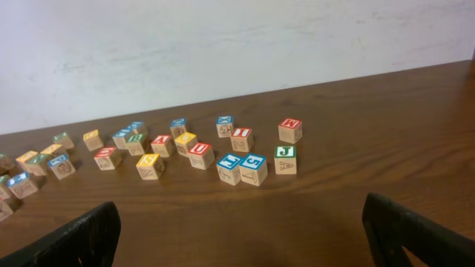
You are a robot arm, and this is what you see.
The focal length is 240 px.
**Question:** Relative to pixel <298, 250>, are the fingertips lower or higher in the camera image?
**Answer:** The fingertips are higher in the camera image.

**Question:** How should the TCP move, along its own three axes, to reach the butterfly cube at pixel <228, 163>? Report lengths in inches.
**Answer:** Using the gripper's own axes, the move from the fingertips to the butterfly cube at pixel <228, 163> is 0.5 in to the left, 4.4 in down and 8.8 in forward.

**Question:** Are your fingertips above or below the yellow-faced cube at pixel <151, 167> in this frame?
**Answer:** The fingertips appear below the yellow-faced cube at pixel <151, 167> in the frame.

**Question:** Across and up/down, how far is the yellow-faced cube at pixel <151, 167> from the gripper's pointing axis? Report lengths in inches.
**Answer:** Move 5.2 in to the left and 5.3 in down.

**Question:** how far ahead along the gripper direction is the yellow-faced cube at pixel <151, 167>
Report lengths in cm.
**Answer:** 24.6 cm forward.

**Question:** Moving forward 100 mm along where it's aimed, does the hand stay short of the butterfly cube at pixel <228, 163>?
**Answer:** Yep.

